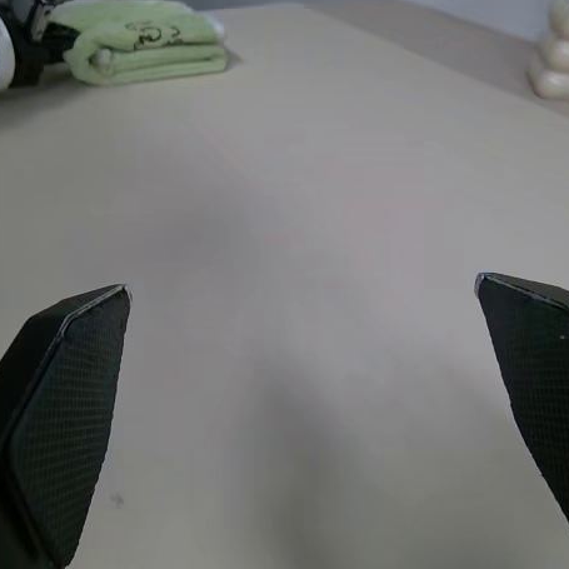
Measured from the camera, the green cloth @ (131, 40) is 44.5 centimetres away.
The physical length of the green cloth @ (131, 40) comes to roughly 14.0 centimetres.
